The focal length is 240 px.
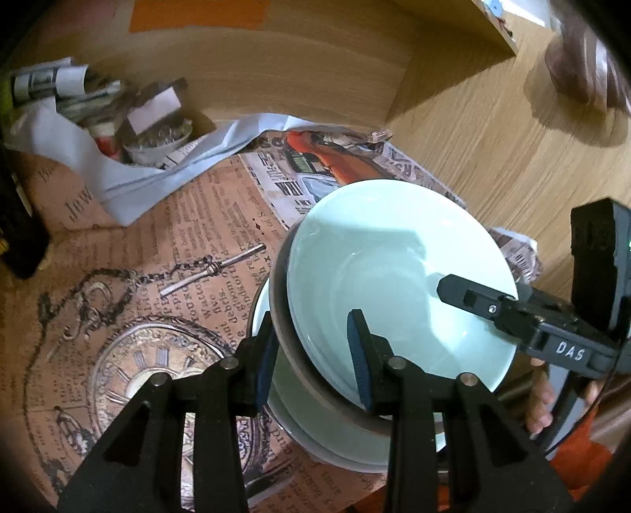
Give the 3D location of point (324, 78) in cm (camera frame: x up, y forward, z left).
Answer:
(31.4, 35.1, -1.7)

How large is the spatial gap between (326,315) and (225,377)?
0.078 meters

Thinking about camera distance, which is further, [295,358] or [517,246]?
[517,246]

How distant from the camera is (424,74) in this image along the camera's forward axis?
1.138 ft

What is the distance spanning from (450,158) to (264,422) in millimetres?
460

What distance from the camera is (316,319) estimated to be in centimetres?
12.6

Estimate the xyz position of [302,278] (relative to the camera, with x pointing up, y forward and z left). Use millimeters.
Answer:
(-12, 122, 6)

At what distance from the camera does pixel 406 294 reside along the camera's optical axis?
16.4 cm

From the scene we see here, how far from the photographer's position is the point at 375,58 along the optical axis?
13.41 inches

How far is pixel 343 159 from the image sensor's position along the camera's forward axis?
1.330 feet

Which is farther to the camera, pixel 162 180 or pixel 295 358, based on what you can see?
pixel 162 180

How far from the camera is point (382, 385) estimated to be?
2.75 inches

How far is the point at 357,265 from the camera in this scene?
0.530ft

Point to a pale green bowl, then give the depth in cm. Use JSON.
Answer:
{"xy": [394, 284], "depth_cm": 16.5}

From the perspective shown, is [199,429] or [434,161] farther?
[434,161]

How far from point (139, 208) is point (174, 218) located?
0.156ft

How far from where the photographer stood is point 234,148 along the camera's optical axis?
32.0 cm

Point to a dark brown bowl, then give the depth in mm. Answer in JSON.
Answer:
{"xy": [292, 347], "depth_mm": 96}

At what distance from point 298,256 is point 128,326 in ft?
0.473
